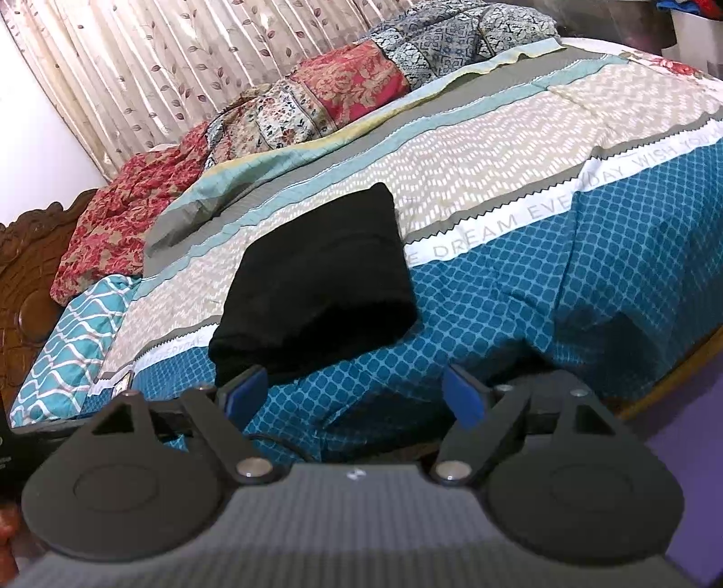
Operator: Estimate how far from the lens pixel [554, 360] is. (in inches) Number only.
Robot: 9.1
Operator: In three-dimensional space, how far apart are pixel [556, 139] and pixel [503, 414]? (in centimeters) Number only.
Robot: 39.5
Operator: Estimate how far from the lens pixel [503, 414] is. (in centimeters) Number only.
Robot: 7.6
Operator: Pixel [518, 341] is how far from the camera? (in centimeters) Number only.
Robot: 22.7
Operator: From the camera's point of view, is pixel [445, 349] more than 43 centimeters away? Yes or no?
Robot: No
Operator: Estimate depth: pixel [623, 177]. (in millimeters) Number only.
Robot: 238
